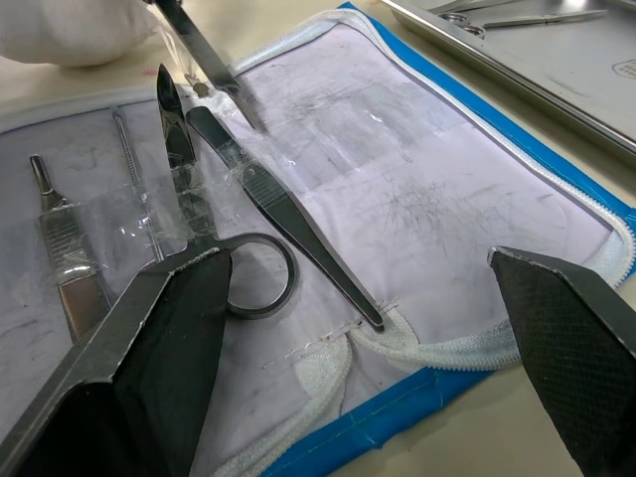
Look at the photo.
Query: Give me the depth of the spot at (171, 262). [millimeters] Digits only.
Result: 84
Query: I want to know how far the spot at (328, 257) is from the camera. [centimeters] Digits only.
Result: 10.7
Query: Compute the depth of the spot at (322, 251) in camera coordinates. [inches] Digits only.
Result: 4.3
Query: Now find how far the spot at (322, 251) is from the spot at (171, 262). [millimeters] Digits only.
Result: 41
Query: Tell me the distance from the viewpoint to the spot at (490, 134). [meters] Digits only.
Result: 0.135
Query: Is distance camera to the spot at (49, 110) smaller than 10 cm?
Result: No
